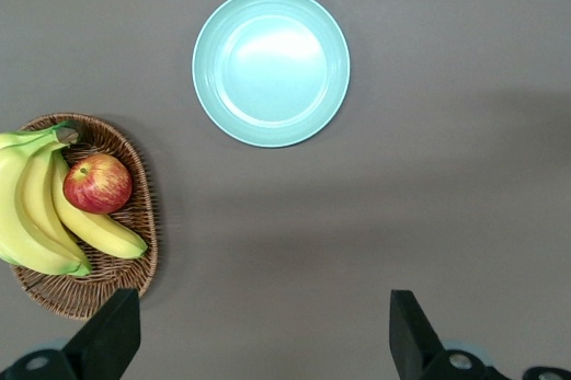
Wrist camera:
The distance separating the mint-green plate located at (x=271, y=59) from the fingertips is 41.5 cm.
